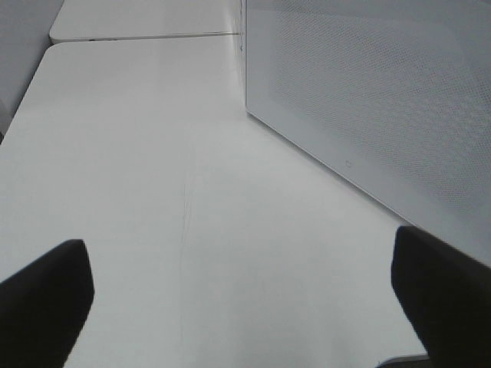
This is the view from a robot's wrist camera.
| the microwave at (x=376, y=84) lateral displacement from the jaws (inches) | 5.0 right |
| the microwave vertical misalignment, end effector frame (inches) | 0.7 up |
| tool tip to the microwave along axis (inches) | 10.0 |
